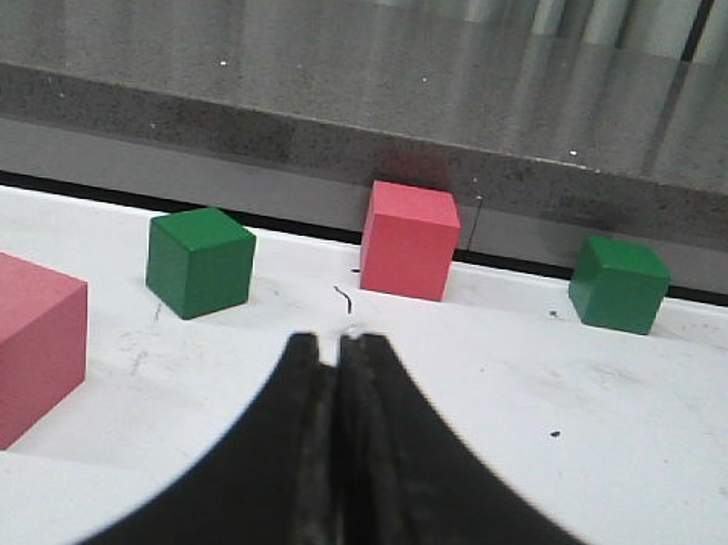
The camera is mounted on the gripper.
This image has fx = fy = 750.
- Compared with the point at (480, 443), is the point at (555, 322) farther from the camera? Yes or no?
- Yes
- For my depth test, please say which of the point at (713, 432) and the point at (336, 386) is the farther object.
- The point at (713, 432)
- Depth-wise, the point at (489, 176) or the point at (408, 351): which comes first?
- The point at (408, 351)
- Give me the range from the camera to the point at (705, 357). Report lengths in cm.
- Around 53.7cm
- Straight-line distance, the point at (408, 351) to the point at (713, 432)? Report lengths in cm.
- Around 18.5cm
- Distance from the point at (480, 443) to the point at (489, 176)? Report lengths in cm.
- Around 22.3cm
- Say how far the point at (555, 322) is from the point at (705, 357). Report lengths in cm.
- Around 10.4cm
